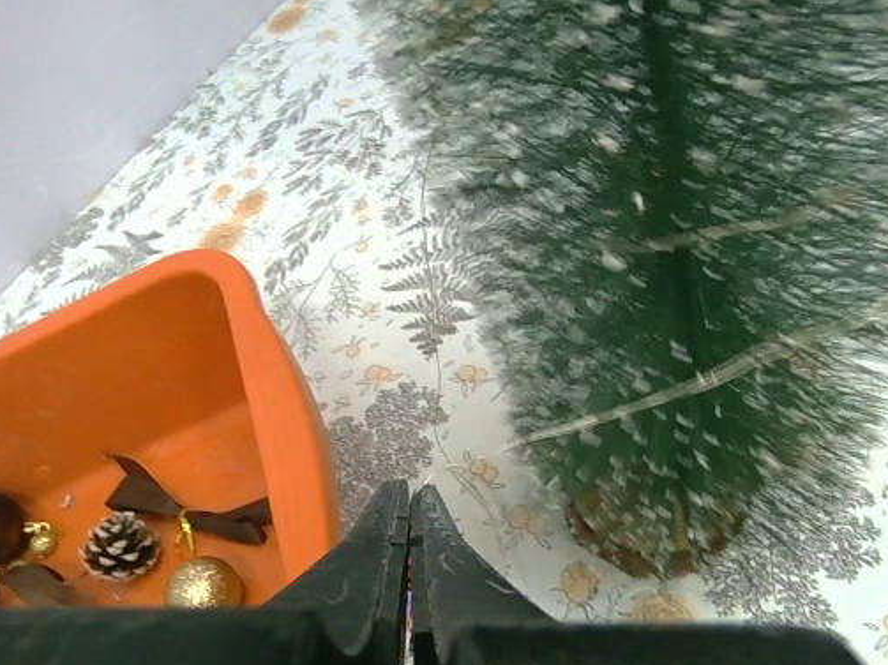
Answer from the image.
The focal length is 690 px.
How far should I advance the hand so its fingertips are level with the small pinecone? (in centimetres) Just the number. 10.0
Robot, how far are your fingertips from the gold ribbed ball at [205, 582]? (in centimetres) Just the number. 22.6
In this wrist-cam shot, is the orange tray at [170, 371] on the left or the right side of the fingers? left
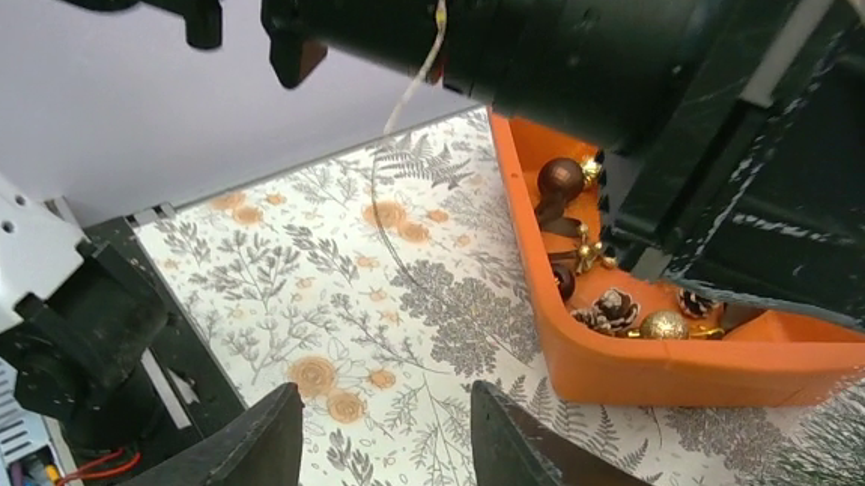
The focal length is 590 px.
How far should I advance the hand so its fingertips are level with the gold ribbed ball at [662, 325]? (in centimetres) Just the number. 22.1
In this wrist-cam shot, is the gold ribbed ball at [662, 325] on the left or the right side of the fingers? right
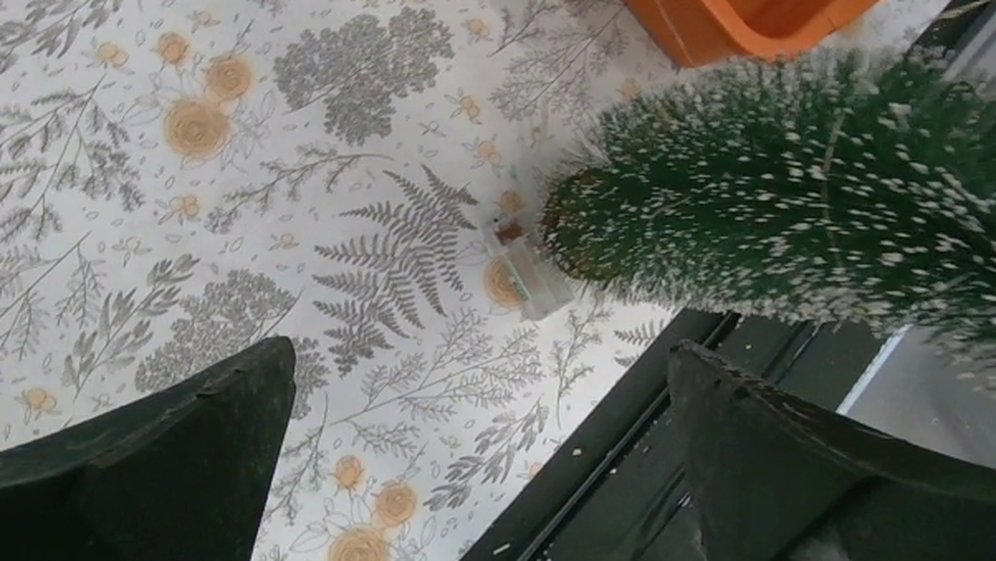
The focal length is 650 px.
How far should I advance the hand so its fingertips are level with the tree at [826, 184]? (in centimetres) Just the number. 4.8
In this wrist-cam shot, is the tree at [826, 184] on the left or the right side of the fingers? right
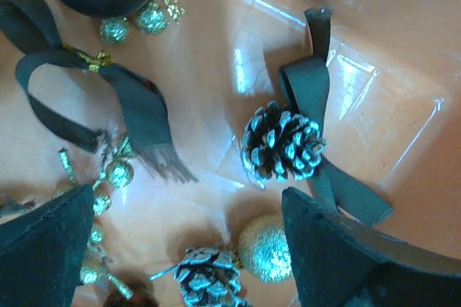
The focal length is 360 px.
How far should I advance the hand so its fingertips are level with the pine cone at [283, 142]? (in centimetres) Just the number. 2.6
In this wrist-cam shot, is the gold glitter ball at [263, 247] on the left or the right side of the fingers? right
